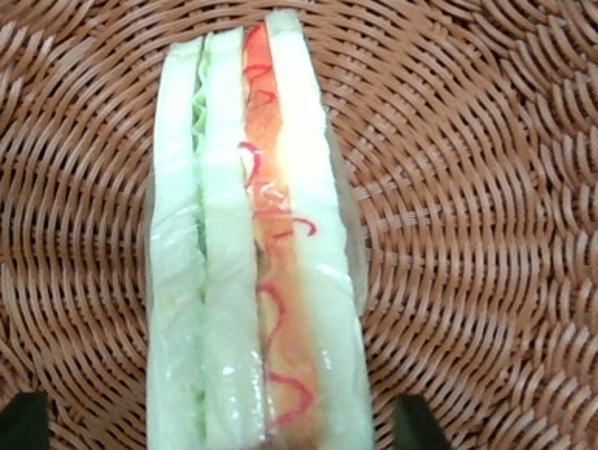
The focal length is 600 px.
Q: Depth reading at the surface at (10, 27)?
1: 20.1cm
2: 38.4cm
A: 1: 20.1cm
Q: I want to know how far the surface at (309, 272) is from the camera.
1: 6.0cm
2: 14.3cm
3: 3.9cm
4: 9.3cm
A: 2: 14.3cm
Q: Tell me the distance from the camera to the surface at (31, 320).
1: 40.4cm
2: 13.4cm
3: 23.2cm
4: 70.4cm
A: 3: 23.2cm
Q: Find out if the surface at (366, 0) is farther than 10cm from the camera
1: Yes
2: No
A: 1: Yes
Q: Let me know the depth of the surface at (154, 404).
1: 12.9cm
2: 21.2cm
3: 7.9cm
A: 1: 12.9cm
Q: For this image, determine the depth of the surface at (391, 98).
1: 33.3cm
2: 22.2cm
A: 2: 22.2cm
Q: Please tell me the depth of the surface at (58, 252) as seen from the camera.
1: 23.1cm
2: 41.7cm
3: 12.8cm
4: 7.1cm
A: 1: 23.1cm
Q: Give the 3D distance separating the surface at (31, 320) and the surface at (10, 27).
1: 29.4cm
2: 18.0cm
3: 11.1cm
A: 3: 11.1cm
